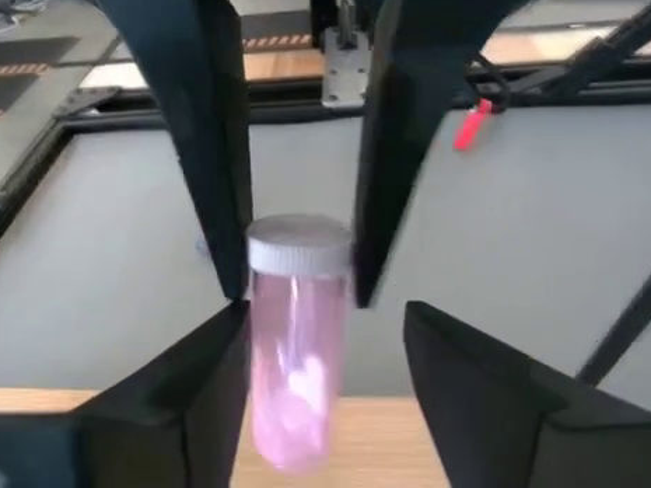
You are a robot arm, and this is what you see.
(1) How far does the camera sit from the pink bottle, in inches? No need to be exact. Just the number.
Solution: 4
(2) Camera frame question: should the TCP go up or down to point at the pink bottle?
Solution: up
